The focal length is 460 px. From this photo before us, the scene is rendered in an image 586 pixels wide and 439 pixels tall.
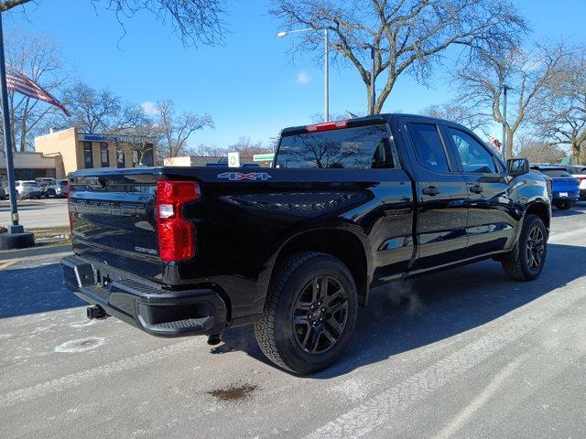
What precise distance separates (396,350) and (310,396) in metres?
1.06

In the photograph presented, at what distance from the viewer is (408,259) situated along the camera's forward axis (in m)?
4.23

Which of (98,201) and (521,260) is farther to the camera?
(521,260)

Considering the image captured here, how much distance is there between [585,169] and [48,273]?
22.0m

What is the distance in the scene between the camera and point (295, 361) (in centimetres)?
334

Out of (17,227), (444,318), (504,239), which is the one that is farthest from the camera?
(17,227)

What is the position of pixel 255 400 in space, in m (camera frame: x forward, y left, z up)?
(3.13, 0.26, -1.22)

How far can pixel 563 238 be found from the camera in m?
10.1

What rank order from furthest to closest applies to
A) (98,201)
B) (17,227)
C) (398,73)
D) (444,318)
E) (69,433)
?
(398,73) → (17,227) → (444,318) → (98,201) → (69,433)

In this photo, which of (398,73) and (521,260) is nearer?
(521,260)

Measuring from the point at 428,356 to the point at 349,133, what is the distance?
2154 millimetres

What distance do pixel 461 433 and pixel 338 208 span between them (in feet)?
5.51

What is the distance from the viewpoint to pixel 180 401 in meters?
3.14

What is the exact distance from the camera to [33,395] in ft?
10.7

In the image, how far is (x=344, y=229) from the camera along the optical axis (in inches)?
141

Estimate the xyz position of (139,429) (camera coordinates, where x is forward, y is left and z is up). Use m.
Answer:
(2.79, 0.92, -1.26)

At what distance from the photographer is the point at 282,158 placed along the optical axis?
17.0 feet

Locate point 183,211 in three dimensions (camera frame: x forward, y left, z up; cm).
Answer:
(272, 64, 5)

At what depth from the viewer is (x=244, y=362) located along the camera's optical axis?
373 cm

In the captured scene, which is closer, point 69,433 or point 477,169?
point 69,433

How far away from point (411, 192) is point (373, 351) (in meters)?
1.42

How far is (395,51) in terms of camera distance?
49.4 feet

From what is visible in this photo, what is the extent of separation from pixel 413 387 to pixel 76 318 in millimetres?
3517
